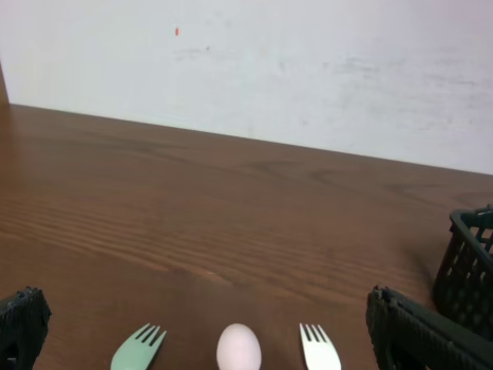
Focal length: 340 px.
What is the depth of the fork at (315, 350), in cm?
27.0
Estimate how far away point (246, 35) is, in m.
0.544
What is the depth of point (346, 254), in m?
0.374
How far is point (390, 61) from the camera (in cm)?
49.8
